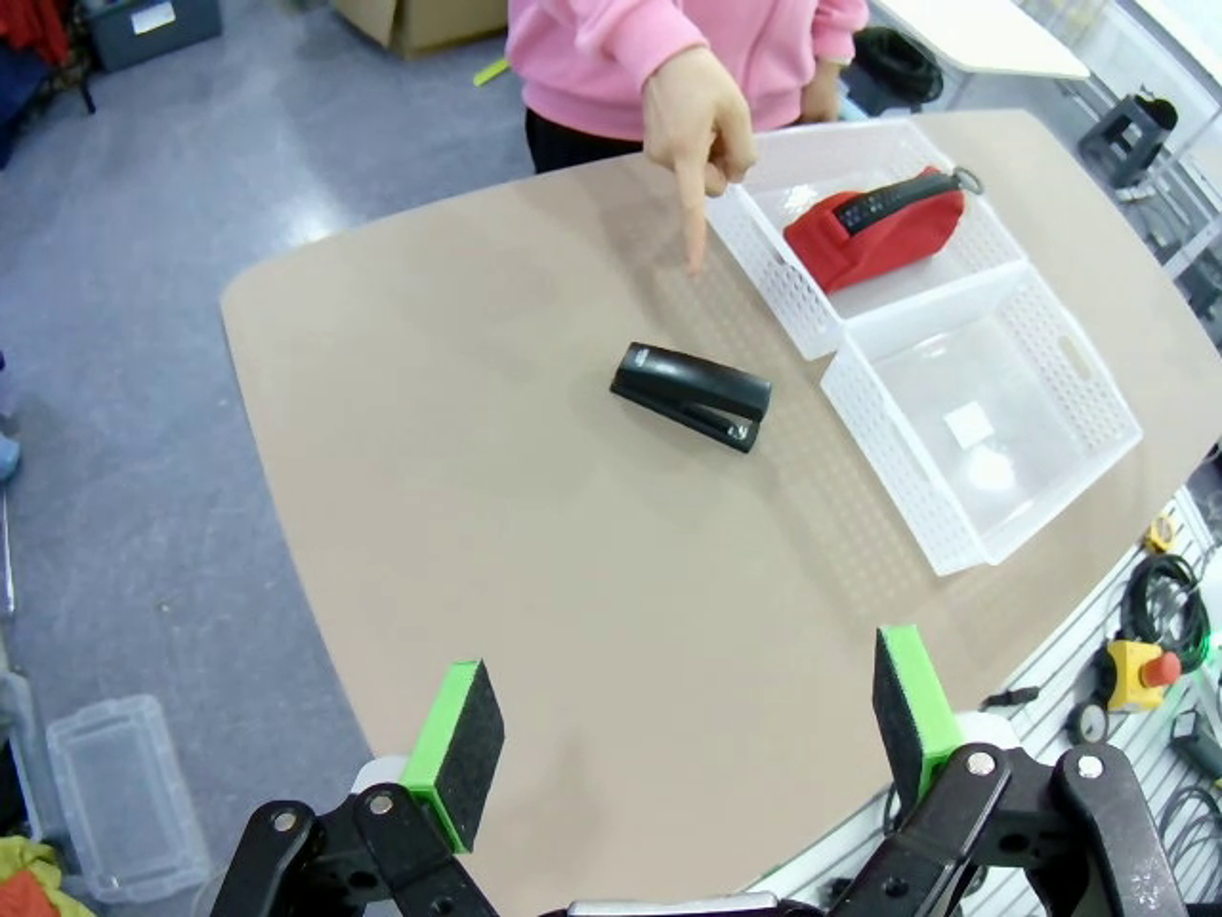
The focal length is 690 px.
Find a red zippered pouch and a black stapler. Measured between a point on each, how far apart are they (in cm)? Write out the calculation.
Red zippered pouch: at (875, 228), depth ≈ 53.8 cm
Black stapler: at (692, 396), depth ≈ 50.0 cm
Difference across the image ≈ 22.5 cm
Depth difference = 53.8 − 50.0 = 3.8 cm
Straight-line distance = √(difference across the image² + depth difference²) = √(22.5² + 3.8²) = 22.8 cm
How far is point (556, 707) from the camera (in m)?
0.433
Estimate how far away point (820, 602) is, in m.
0.494
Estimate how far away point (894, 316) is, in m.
0.531
